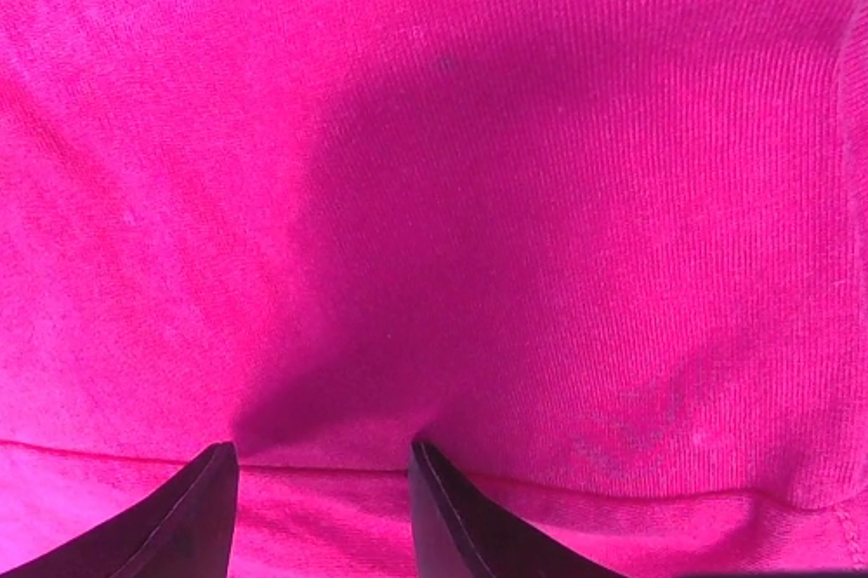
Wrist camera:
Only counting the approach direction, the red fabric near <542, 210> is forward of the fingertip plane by 1.0 cm.
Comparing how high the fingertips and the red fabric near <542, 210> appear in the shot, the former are lower.
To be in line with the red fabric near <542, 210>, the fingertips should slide 3.8 cm to the right.
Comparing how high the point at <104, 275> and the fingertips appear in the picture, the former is higher.
